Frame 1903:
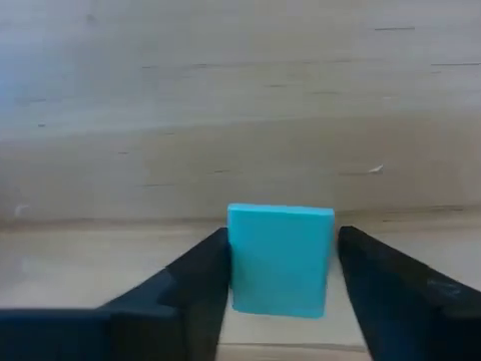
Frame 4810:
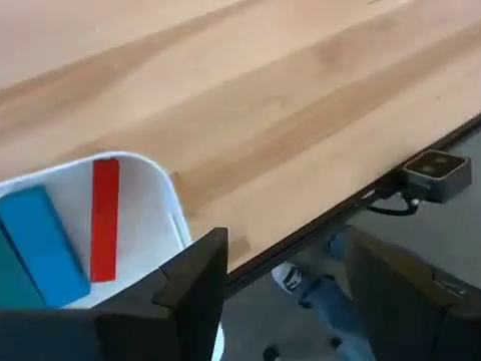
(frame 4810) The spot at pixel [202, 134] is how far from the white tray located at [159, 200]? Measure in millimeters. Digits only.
57
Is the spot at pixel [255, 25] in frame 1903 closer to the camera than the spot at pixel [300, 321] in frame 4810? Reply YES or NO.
YES
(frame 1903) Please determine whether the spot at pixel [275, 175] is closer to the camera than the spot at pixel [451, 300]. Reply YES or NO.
NO
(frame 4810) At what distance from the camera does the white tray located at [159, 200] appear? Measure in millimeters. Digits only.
239
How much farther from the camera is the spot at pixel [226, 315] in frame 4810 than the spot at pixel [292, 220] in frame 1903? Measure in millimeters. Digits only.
1189
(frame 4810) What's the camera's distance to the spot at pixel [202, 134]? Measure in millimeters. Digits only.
243
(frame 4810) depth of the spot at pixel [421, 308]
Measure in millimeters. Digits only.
62
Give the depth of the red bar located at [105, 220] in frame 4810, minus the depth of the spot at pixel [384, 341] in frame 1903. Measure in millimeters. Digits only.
153
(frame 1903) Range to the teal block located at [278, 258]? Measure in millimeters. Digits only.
91
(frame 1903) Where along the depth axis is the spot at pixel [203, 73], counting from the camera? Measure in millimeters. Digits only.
94
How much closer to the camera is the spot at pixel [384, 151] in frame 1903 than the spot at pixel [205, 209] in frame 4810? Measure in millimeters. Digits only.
162
